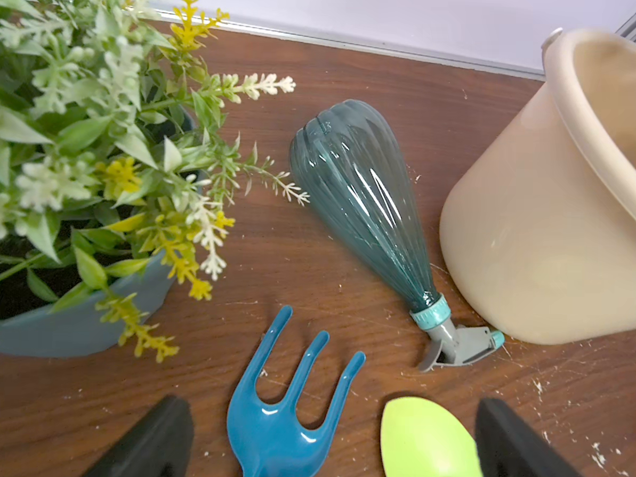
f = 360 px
Moving left or right — which one takes the gripper away from the plant at column 14, row 154?
right
Please say whether the blue fork at column 280, row 449 appears left or right of the plant at column 14, row 154 in the photo.
right
Which is it for the blue fork at column 280, row 449 to reach the plant at column 14, row 154: farther from the camera, or closer to it?
closer
to bring the plant at column 14, row 154 to the cream plastic bucket at column 571, row 254, closer to camera or farther from camera?
farther
Centring the cream plastic bucket at column 571, row 254 horizontally in the frame: does it need to travel right or left?
left
